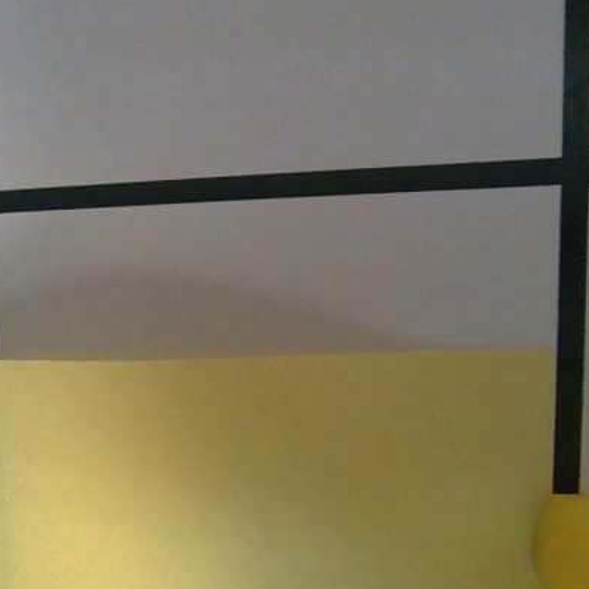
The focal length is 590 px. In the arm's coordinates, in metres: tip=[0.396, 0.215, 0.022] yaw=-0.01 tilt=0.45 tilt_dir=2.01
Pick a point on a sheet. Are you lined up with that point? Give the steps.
Sheet: at (229, 506)
Spot straight below the gripper: (252, 510)
Gap right in the image: about -0.004 m
Gap up in the image: about 0.000 m
Image right, in the arm's axes = (cos(yaw), sin(yaw)) = (cos(-0.01), sin(-0.01)) = (1.000, -0.010)
Image up, in the arm's axes = (-sin(yaw), cos(yaw)) = (0.010, 1.000)
Move = gap right * image right + gap up * image up = -0.004 * (1.000, -0.010) + 0.000 * (0.010, 1.000) = (-0.004, 0.000) m
Target = tip + move = (0.396, 0.215) + (-0.004, 0.000) = (0.392, 0.215) m
Distance to move = sqrt((-0.004)^2 + 0.000^2) = 0.004 m
Lined up (within 0.02 m)? 0.004 < 0.02, so yes
